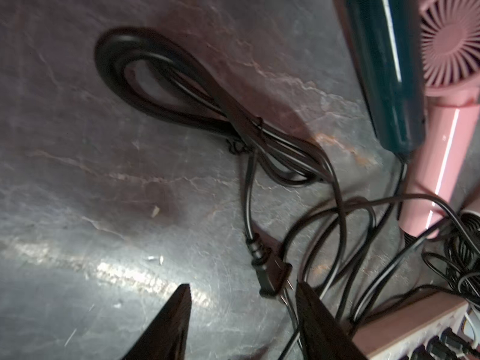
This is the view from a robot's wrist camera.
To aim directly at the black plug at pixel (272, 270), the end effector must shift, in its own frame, down.
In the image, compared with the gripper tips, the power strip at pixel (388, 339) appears lower.
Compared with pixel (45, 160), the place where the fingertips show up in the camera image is lower.
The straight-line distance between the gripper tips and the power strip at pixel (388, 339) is 24.8 centimetres.
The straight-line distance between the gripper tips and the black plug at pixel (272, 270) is 4.9 centimetres.
